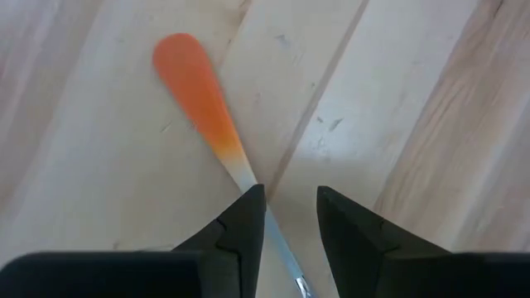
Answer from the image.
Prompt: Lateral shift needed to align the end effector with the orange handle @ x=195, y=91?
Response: left: 3.7 centimetres

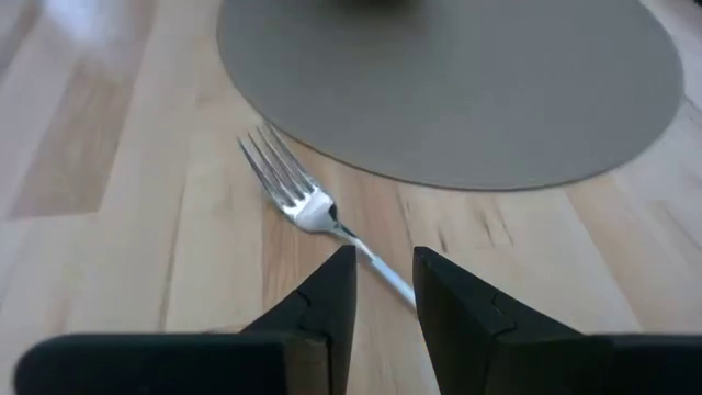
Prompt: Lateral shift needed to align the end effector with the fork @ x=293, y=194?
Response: left: 4.4 centimetres

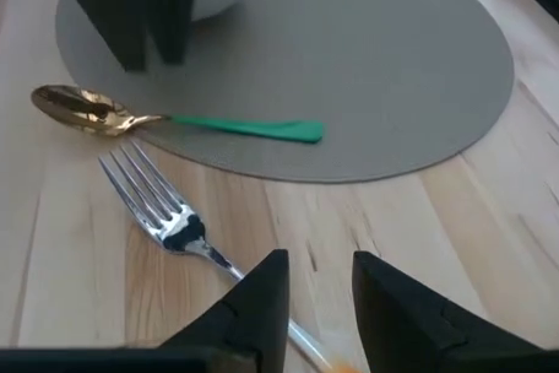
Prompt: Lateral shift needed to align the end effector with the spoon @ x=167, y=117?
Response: left: 8.6 centimetres

